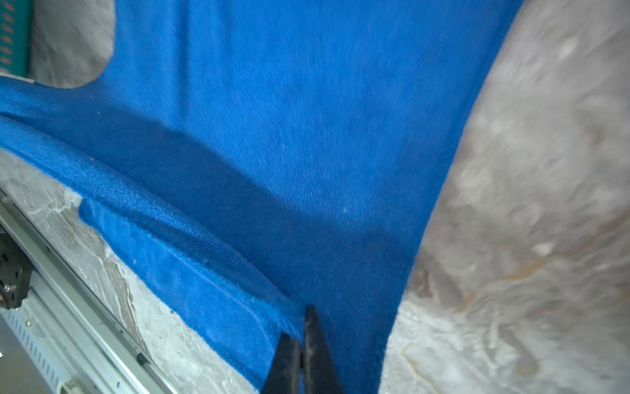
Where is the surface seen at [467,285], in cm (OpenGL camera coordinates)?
(8.8, -4.6, -11.7)

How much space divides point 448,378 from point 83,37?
0.397 meters

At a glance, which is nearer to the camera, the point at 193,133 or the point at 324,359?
the point at 324,359

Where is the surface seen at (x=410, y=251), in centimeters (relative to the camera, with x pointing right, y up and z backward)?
(6.2, -3.1, -12.4)

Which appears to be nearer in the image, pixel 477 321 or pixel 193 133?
pixel 477 321

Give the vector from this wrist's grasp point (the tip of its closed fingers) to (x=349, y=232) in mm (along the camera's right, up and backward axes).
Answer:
(30, 28, -37)

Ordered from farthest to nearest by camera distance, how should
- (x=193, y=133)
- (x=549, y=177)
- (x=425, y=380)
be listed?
1. (x=193, y=133)
2. (x=425, y=380)
3. (x=549, y=177)

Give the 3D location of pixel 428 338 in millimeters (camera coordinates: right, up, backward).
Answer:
(72, -77, -125)

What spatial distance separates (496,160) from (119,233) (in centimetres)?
28.5

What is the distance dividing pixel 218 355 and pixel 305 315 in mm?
141

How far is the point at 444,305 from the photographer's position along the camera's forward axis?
12.1 cm

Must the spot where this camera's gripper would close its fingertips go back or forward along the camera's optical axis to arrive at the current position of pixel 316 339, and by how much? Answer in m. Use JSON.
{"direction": "back", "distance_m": 0.021}

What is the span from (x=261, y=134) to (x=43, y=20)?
0.314 metres

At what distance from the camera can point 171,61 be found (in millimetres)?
166

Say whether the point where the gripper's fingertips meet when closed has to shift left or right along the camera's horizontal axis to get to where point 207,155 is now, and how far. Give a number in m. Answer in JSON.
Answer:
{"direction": "left", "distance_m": 0.065}

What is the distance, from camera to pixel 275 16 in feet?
0.441

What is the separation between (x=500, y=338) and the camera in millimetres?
113

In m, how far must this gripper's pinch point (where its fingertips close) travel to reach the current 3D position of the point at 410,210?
0.080

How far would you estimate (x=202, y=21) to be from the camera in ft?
0.508

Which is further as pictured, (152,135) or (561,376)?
(152,135)

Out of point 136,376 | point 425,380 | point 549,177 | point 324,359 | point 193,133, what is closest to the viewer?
point 324,359

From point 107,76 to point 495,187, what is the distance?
11.97 inches

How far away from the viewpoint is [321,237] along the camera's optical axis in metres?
0.135

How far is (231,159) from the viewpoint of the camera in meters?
0.150

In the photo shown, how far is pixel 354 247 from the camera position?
131 mm

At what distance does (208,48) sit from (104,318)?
296 millimetres

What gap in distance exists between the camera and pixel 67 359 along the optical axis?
263 millimetres
